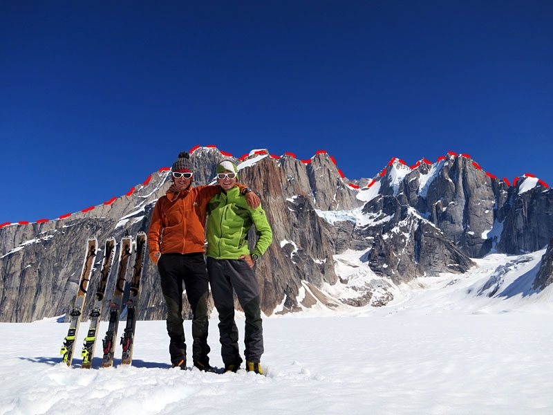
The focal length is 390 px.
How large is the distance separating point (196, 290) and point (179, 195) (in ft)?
5.33

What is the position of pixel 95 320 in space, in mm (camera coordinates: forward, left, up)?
(6512, 3017, -1886)

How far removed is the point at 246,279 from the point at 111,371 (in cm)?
230

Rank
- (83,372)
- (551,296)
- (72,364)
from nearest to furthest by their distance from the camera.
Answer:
(83,372) < (72,364) < (551,296)

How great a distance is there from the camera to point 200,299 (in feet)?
21.2

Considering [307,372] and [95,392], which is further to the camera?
[307,372]

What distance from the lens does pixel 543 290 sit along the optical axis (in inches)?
3061

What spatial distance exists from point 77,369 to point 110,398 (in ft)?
6.29

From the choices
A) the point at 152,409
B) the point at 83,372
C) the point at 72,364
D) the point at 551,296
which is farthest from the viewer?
the point at 551,296

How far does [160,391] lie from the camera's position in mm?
4016

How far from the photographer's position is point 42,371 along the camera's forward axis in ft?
16.5

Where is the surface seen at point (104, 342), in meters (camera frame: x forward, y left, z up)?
(6.28, 2.78, -2.18)

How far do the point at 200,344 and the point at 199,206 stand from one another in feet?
7.35

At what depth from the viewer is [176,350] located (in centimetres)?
625

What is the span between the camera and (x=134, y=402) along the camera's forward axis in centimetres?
372

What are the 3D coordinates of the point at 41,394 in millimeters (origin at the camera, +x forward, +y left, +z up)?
(3818, 2297, -1830)

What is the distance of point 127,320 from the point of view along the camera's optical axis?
6.73 meters

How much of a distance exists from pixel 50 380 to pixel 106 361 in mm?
1487

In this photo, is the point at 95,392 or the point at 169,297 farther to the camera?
the point at 169,297

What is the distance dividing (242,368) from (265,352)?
361 centimetres

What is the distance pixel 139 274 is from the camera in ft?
23.4

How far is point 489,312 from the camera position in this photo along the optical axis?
259 feet

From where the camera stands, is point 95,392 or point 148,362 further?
point 148,362
